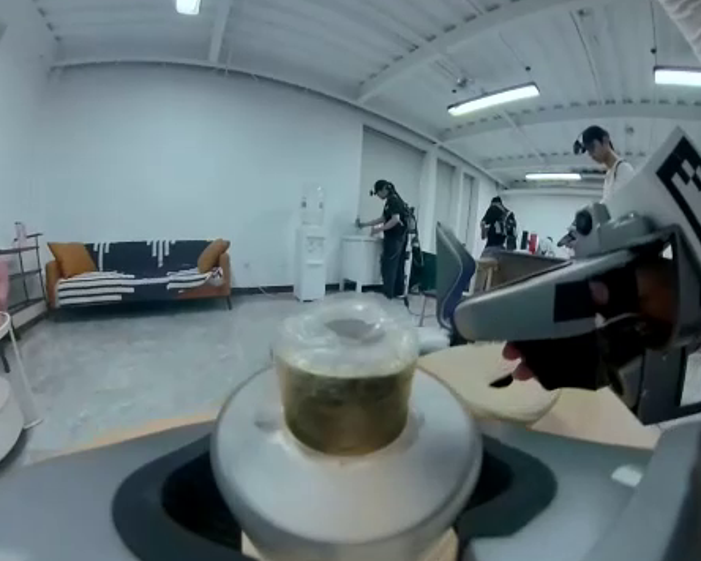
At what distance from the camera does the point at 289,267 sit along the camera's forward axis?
316.0 centimetres

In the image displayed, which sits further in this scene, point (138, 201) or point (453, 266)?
point (138, 201)

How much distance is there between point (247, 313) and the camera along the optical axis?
2.14 m

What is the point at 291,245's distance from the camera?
3.12 metres

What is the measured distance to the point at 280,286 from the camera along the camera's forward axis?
10.223 ft

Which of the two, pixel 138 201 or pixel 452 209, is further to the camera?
pixel 452 209

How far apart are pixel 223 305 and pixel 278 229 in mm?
1212

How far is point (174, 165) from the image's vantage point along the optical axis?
2.16m

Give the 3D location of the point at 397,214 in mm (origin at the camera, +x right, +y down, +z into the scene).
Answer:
(608, -874, 3070)

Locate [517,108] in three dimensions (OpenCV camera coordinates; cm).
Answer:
(248.1, -263.3, 278.6)

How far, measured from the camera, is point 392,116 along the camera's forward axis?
3.44 meters

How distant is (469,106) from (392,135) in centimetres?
144.7

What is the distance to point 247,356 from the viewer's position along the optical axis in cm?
133.8

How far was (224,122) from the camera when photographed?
2.36 metres

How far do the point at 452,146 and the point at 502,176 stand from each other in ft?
7.29

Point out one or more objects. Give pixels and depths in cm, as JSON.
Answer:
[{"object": "container", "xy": [344, 389], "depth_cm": 7.0}]

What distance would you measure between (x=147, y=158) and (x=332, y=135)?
235.8cm

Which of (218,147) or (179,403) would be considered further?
(218,147)
